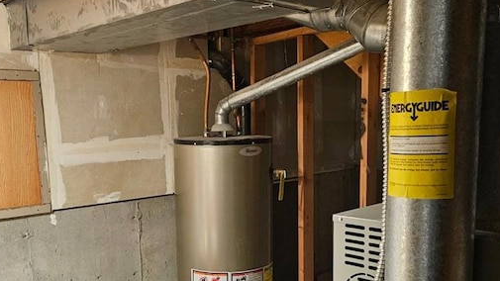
[INFO] the water heater flue pipe at 280,83/the wooden support post at 305,205 farther from lens: The wooden support post.
[INFO] the gas water heater at 224,272 depth estimate: 3.05 meters.
[INFO] spatial distance the water heater flue pipe at 280,83 to the gas water heater at 224,272: 0.90 meters.
